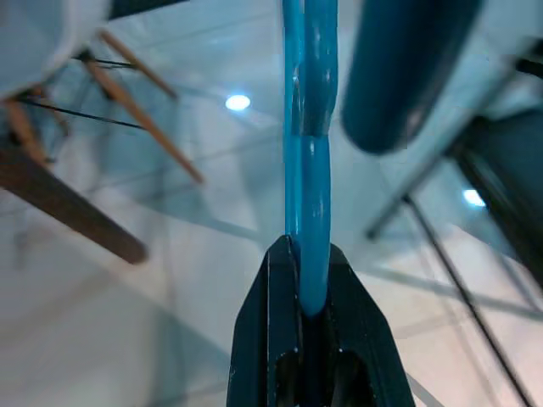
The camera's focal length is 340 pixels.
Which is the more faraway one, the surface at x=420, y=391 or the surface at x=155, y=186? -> the surface at x=155, y=186
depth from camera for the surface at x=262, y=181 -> 86.2cm
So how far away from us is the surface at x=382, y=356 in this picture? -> 6.4cm
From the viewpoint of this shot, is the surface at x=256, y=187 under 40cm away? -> no
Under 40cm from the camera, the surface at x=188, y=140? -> no
